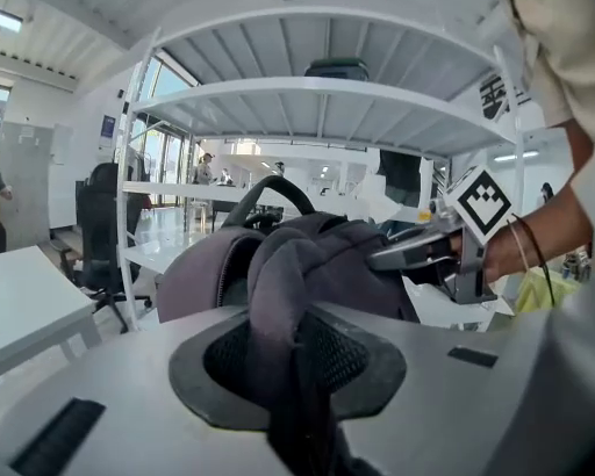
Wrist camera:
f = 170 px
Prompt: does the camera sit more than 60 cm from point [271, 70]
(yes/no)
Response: Yes.

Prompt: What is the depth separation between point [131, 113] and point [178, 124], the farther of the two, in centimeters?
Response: 32.8 cm.

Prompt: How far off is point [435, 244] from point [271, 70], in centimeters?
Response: 133.1 cm.

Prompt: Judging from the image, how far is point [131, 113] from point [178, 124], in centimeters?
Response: 35.3 cm.

